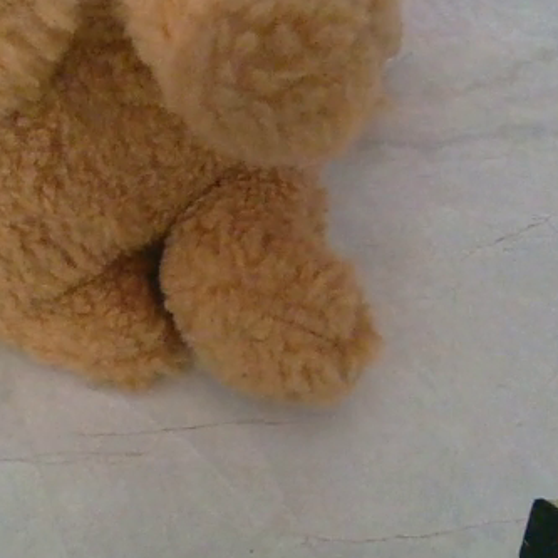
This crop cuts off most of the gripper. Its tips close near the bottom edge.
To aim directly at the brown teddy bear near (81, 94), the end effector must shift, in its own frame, up.
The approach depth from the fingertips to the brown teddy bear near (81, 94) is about 0.077 meters.
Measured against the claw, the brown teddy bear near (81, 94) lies left.
